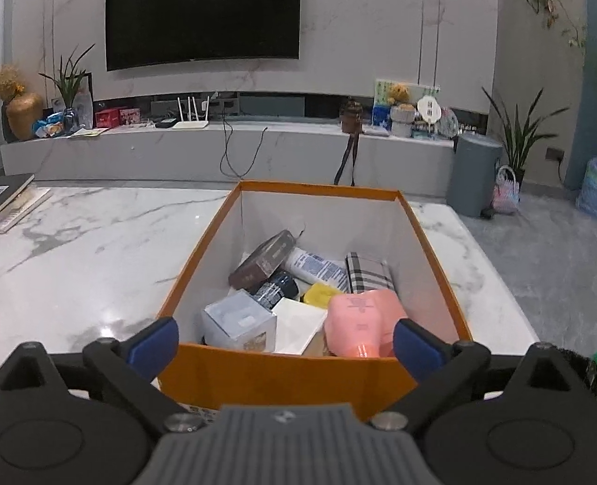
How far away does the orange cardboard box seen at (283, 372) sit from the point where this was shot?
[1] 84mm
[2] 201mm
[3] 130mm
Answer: [2] 201mm
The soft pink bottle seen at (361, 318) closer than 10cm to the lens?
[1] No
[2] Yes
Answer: [1] No
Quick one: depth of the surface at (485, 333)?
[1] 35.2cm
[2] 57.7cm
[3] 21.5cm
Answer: [1] 35.2cm
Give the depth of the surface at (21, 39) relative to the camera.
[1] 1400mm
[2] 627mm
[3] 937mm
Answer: [1] 1400mm
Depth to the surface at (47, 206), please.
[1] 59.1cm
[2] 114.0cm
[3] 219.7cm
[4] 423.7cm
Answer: [1] 59.1cm
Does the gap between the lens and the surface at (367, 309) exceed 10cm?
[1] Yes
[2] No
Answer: [1] Yes
